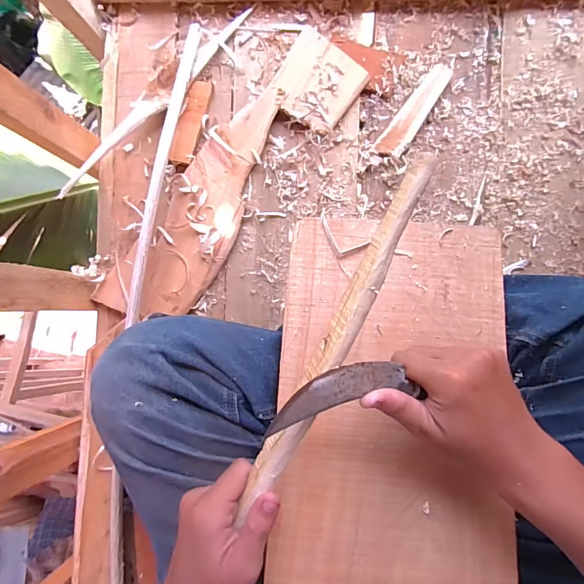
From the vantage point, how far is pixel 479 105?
1.792ft

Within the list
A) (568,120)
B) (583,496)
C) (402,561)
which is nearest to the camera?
(583,496)

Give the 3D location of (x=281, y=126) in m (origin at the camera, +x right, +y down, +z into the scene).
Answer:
(-0.014, -0.230, 0.570)

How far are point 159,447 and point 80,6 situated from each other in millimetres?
591

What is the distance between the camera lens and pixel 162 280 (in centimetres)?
57.0

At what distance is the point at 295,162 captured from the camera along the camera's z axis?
1.861 feet

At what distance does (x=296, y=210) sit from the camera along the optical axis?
1.875 feet

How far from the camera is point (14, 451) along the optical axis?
18.54 inches

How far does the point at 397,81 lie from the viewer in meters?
0.55

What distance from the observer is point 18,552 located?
140.3 cm

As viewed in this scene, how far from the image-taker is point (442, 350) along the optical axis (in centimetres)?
29.3

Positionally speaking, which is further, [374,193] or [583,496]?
[374,193]

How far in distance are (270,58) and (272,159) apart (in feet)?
0.47

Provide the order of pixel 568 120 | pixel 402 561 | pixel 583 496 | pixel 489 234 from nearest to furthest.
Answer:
pixel 583 496
pixel 402 561
pixel 489 234
pixel 568 120

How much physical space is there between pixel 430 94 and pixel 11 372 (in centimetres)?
187.2

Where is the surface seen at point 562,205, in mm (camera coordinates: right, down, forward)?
(348, -112, 529)

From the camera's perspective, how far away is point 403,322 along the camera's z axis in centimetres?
37.3

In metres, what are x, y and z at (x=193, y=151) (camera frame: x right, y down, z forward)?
(-0.138, -0.197, 0.573)

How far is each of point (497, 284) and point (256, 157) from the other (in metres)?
0.35

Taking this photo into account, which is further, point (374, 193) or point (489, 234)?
point (374, 193)

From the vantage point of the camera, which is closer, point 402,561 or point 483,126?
point 402,561

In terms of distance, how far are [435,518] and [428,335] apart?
5.89 inches

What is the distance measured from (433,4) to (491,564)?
2.135ft
